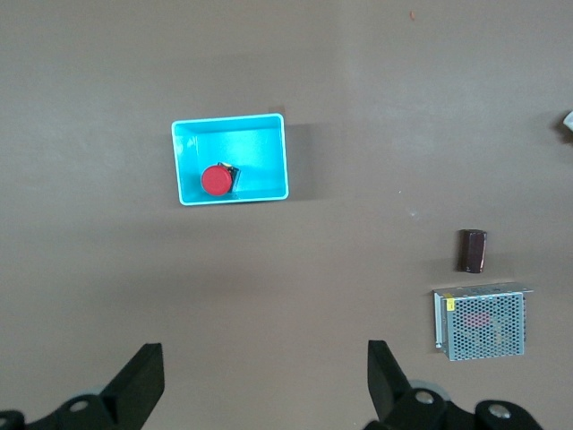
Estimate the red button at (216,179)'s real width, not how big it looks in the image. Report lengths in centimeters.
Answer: roughly 3.9 centimeters
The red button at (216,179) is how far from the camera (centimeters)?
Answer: Depth: 44.0 centimeters.
